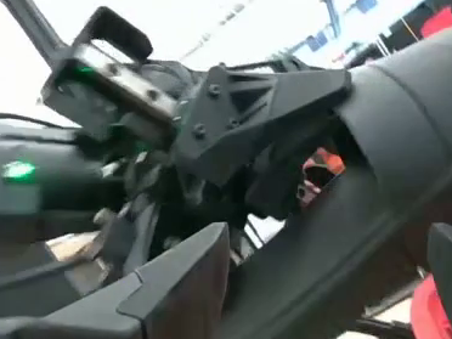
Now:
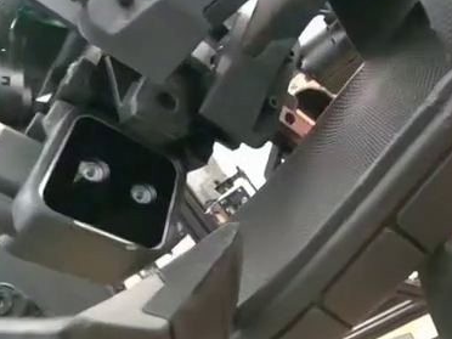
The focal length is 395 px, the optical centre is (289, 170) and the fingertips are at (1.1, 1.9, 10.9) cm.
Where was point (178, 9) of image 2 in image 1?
[235, 143]
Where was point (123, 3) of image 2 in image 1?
[197, 136]
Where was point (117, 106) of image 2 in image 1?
[185, 197]
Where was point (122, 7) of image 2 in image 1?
[196, 139]
